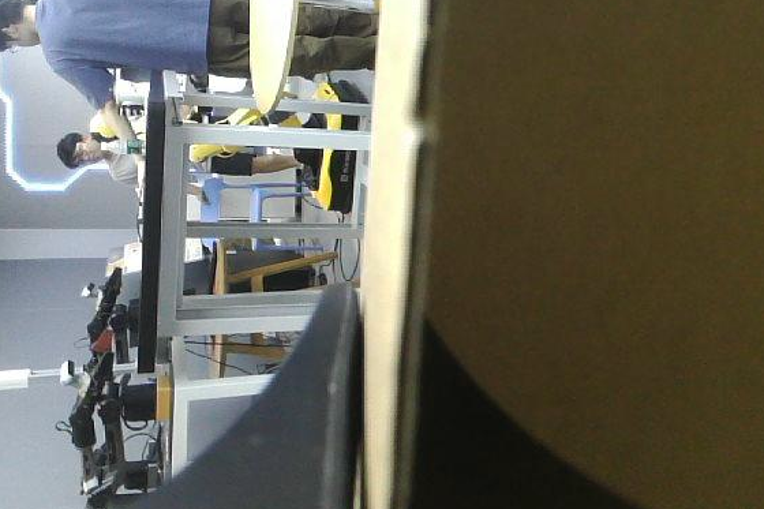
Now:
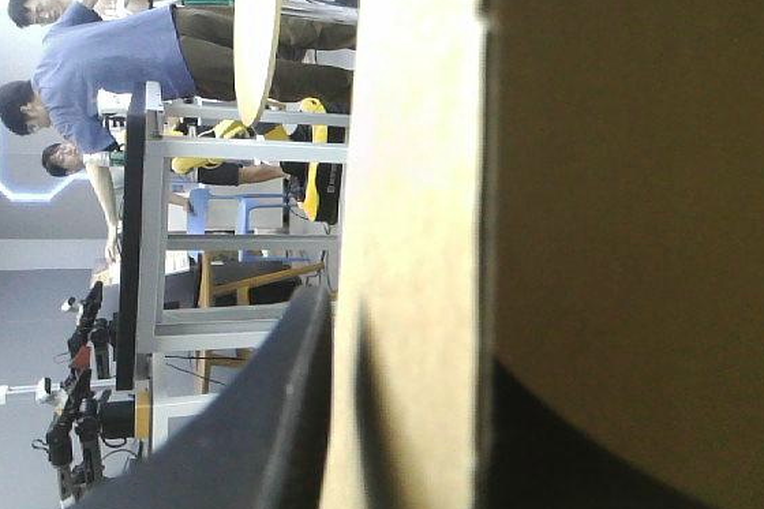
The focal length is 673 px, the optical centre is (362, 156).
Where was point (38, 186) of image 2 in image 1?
[53, 176]
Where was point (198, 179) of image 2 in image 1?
[211, 169]
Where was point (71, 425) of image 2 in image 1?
[94, 407]
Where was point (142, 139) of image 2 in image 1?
[162, 125]
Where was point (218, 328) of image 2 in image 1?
[235, 313]
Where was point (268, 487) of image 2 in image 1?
on the gripper
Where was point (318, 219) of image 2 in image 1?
[331, 208]
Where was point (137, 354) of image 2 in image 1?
[158, 337]
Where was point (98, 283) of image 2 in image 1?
[117, 269]
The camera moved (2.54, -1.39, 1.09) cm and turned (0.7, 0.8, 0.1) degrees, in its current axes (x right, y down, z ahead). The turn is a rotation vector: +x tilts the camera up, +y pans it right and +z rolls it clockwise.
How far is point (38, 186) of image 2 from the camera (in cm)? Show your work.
Match in image 1: (53, 176)
Lens distortion: small
Without the rotation = (53, 176) rotated by (-0.7, -0.8, -0.1) degrees = (41, 185)
Disparity in x = 41 - 38 = 3 px, too small to triangulate
Depth ~ 563.9 cm
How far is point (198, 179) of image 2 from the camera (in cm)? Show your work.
Match in image 1: (211, 169)
Lens distortion: small
Without the rotation = (211, 169) rotated by (-0.7, -0.8, -0.1) degrees = (201, 178)
Disparity in x = 201 - 198 = 3 px, too small to triangulate
Depth ~ 432.6 cm
